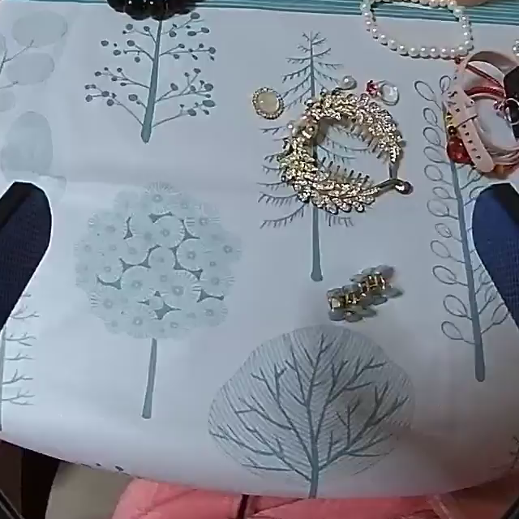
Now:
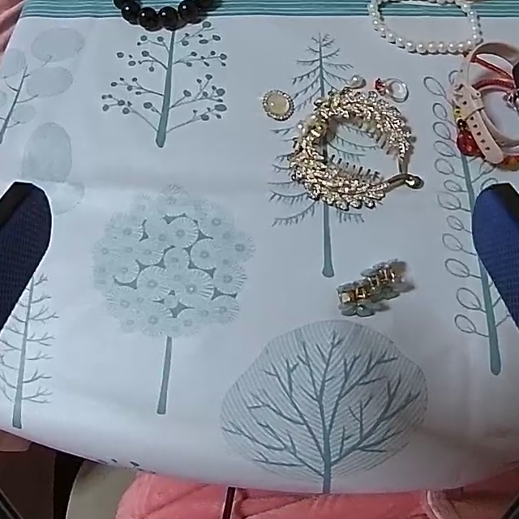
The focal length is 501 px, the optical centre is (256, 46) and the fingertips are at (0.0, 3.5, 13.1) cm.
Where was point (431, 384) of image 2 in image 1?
[418, 391]
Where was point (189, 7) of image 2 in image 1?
out of view
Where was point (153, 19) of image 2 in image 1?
[140, 7]
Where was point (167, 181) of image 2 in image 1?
[153, 177]
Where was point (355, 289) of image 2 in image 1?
[345, 295]
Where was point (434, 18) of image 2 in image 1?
[426, 21]
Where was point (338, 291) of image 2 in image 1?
[328, 296]
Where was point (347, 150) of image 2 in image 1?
[337, 153]
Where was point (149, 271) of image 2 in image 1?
[134, 270]
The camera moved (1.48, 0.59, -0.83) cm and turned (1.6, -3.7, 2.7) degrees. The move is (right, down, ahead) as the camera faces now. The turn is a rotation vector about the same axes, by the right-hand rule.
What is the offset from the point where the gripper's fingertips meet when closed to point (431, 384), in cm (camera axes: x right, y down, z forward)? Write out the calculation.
Match in image 1: (418, 391)
Lens distortion: significant, but it mostly cancels in the depth
Without the rotation = (418, 391) rotated by (-1.6, 3.7, -2.7) degrees = (476, 412)
Disparity in x = 476 - 431 = 45 px
Pixels from centre = 476 - 256 = 220 px
Depth = (focal length * move right - pixels from centre * move ahead) / disparity = (501 * 1.48 - 220 * (-0.83)) / 45 = (741.48 - (-182.6)) / 45 = 924.08 / 45 = 20.5 cm
Right of the camera: about 9.1 cm
Down from the camera: about 17.6 cm
From the fingertips = (right, down, depth) - fingertips = (9.1, 17.6, 20.5) - (0.0, 3.5, 13.1) = (9.1, 14.1, 7.4) cm
Between the fingers? no
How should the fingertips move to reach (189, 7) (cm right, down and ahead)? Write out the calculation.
Match in image 1: out of view, so can't triangulate
Depth: about 35.5 cm
Right of the camera = (x - centre x) * depth / focal length = (189 - 256) * 35.5 / 501 = -4.7 cm
Down from the camera = (y - centre y) * depth / focal length = (7 - 46) * 35.5 / 501 = -2.8 cm
From the fingertips = (right, down, depth) - fingertips = (-4.7, -2.8, 35.5) - (0.0, 3.5, 13.1) = (-4.7, -6.3, 22.4) cm
Between the fingers? no
